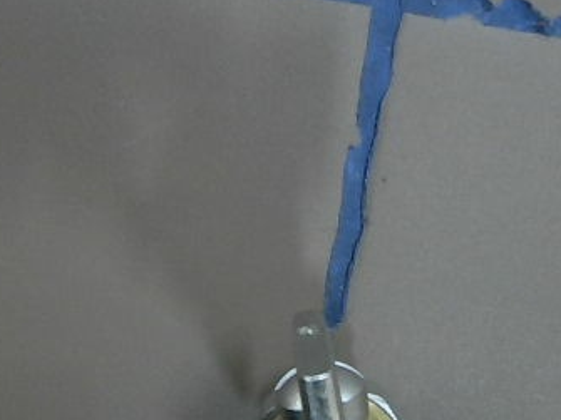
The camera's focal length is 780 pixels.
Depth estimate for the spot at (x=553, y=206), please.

Approximately 24.0 cm.

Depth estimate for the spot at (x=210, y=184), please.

Approximately 23.9 cm.

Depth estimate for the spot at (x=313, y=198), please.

Approximately 24.0 cm.

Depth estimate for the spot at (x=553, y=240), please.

Approximately 24.2 cm.

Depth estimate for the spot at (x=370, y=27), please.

Approximately 23.2 cm.

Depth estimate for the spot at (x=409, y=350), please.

Approximately 24.7 cm.

